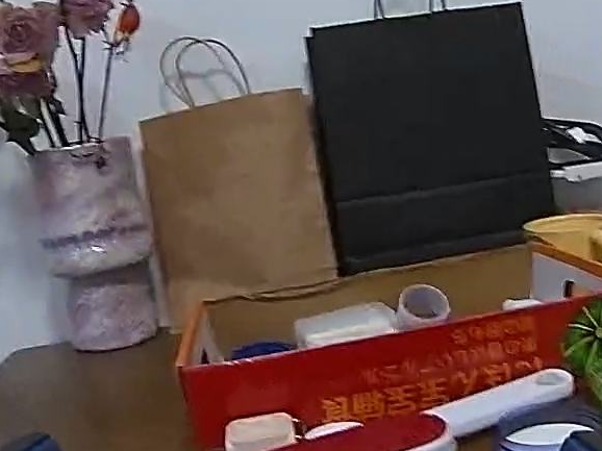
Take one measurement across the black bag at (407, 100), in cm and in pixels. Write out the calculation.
True size ≈ 25.7 cm
Edge pixels: (314, 116), (534, 79)
Size in pixels = sqrt((534 - 314)^2 + (116 - 79)^2) = 223 px
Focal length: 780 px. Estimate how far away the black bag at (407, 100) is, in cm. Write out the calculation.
Depth = focal length * true size / size in pixels = 780 * 25.7 / 223 = 89.9 cm
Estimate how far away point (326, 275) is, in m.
0.894
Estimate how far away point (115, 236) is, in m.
0.857
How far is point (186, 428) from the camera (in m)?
0.584
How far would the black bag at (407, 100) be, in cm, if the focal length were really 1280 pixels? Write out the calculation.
Depth = focal length * true size / size in pixels = 1280 * 25.7 / 223 = 147.5 cm
